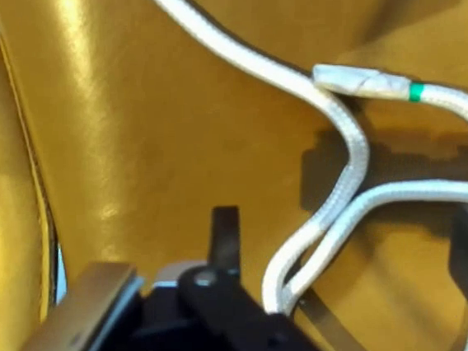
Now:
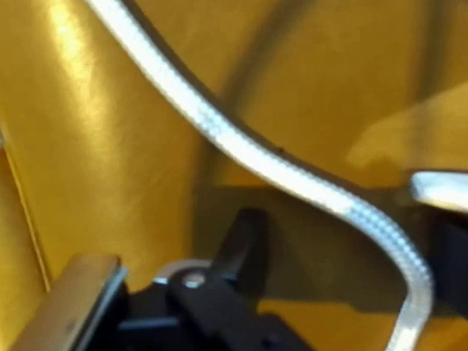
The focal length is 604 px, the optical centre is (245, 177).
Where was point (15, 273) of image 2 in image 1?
[4, 142]
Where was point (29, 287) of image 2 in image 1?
[16, 154]
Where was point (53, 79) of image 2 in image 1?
out of view
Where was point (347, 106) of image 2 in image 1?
[266, 4]
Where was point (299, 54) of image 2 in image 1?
out of view
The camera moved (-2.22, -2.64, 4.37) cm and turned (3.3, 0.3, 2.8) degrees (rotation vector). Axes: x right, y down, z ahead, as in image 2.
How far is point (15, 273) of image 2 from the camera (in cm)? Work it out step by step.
Match in image 1: (4, 142)
Lens distortion: small
With the camera's turn undone = (4, 142) rotated by (-3.3, -0.3, -2.8) degrees = (0, 189)
Disparity in y = 189 - 273 = -84 px
Pixels from centre = 189 - 177 = 12 px
Depth = (focal length * move down - pixels from centre * move ahead) / disparity = (604 * (-2.64) - 12 * 4.37) / (-84) = (-1594.56 - 52.44) / (-84) = -1647 / (-84) = 19.6 cm
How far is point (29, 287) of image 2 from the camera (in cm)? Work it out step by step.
Match in image 1: (16, 154)
Lens distortion: small
With the camera's turn undone = (16, 154) rotated by (-3.3, -0.3, -2.8) degrees = (12, 200)
Disparity in y = 200 - 287 = -87 px
Pixels from centre = 200 - 177 = 23 px
Depth = (focal length * move down - pixels from centre * move ahead) / disparity = (604 * (-2.64) - 23 * 4.37) / (-87) = (-1594.56 - 100.51) / (-87) = -1695.07 / (-87) = 19.5 cm
